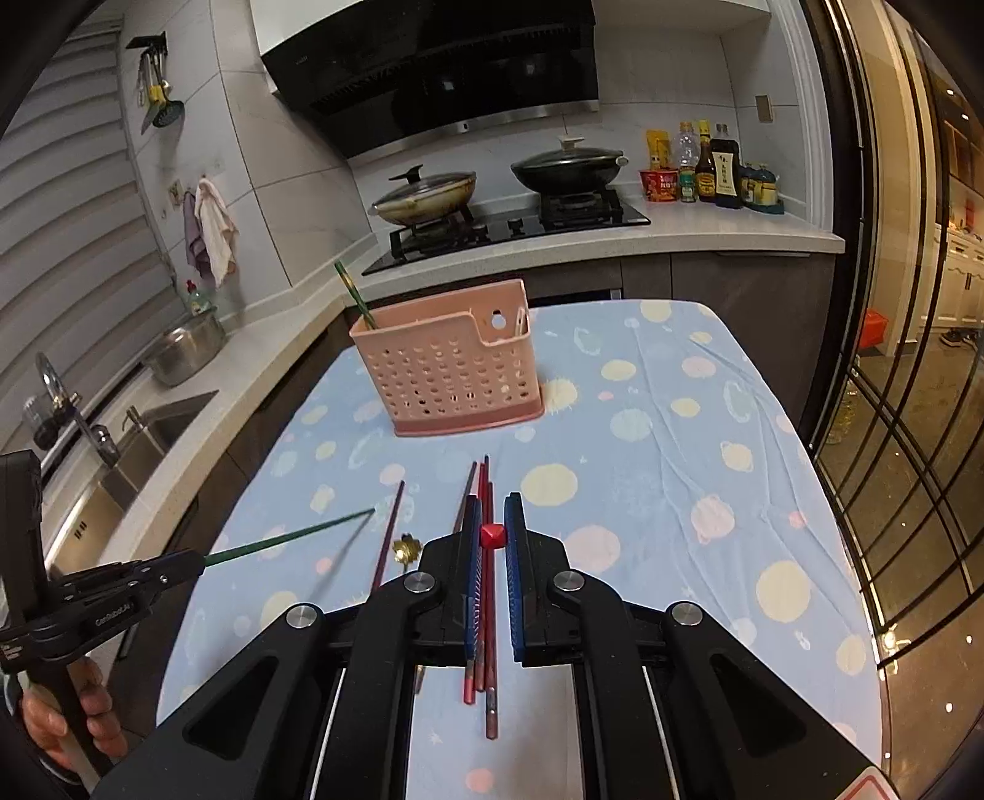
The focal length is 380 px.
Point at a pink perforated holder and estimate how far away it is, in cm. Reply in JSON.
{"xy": [449, 362], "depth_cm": 38.9}
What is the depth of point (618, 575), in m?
0.269
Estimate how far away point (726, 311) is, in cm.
79.7
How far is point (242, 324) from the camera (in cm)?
94.8
